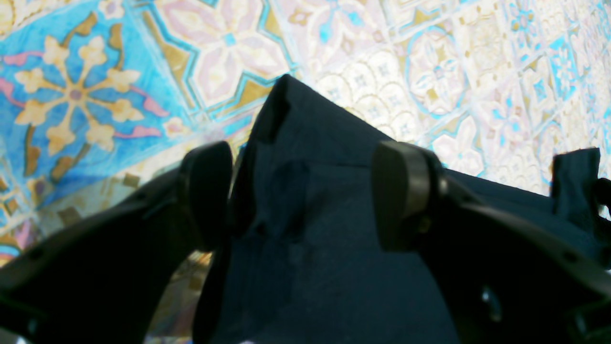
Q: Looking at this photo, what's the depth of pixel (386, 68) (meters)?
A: Around 0.22 m.
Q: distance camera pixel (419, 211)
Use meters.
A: Its depth is about 0.08 m.
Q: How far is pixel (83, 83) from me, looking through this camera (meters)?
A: Depth: 0.14 m.
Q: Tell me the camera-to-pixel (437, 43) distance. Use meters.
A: About 0.25 m from the camera.
